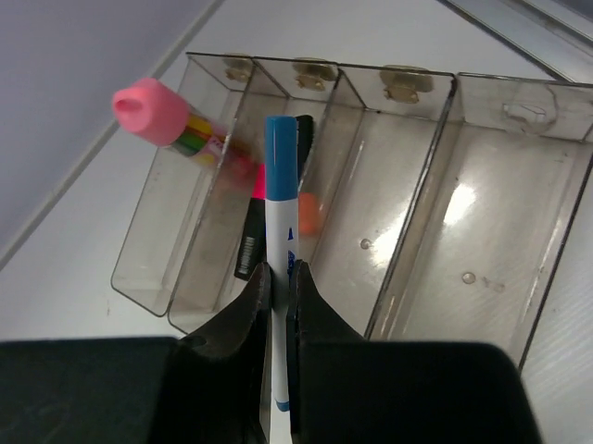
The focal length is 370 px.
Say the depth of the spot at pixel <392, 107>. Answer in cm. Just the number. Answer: 29.0
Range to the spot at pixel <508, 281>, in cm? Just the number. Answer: 23.9
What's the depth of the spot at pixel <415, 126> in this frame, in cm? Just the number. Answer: 28.9
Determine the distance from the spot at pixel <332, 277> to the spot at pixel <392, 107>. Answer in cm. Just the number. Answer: 14.3
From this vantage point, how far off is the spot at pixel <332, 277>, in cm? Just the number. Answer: 29.6
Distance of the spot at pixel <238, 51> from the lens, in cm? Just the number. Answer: 40.1
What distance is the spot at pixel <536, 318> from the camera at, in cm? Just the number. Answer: 22.8
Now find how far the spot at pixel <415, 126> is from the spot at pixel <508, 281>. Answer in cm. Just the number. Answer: 13.4
